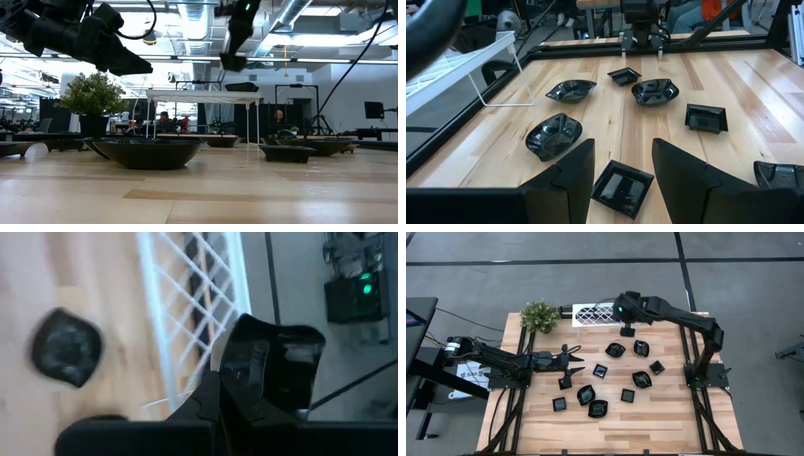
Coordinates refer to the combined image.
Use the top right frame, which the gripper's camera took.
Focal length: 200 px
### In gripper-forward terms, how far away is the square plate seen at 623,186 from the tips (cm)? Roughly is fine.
11 centimetres

